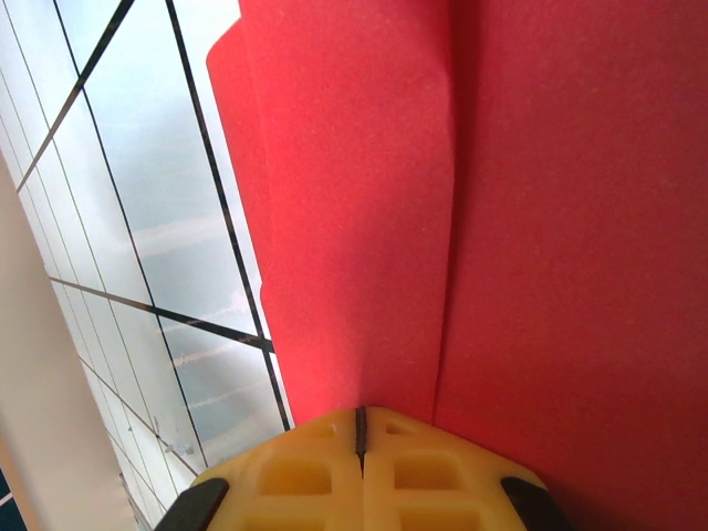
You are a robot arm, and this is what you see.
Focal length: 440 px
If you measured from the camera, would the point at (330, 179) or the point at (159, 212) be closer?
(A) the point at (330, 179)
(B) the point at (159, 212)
A
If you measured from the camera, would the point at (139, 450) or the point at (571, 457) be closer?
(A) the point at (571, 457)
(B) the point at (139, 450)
A
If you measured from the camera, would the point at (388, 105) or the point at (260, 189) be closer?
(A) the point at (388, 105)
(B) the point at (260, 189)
A
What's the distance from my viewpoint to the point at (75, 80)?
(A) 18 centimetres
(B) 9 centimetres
A
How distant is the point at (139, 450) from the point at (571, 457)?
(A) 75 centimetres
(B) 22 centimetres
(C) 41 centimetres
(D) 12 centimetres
C
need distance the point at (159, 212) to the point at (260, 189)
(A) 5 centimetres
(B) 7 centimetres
B
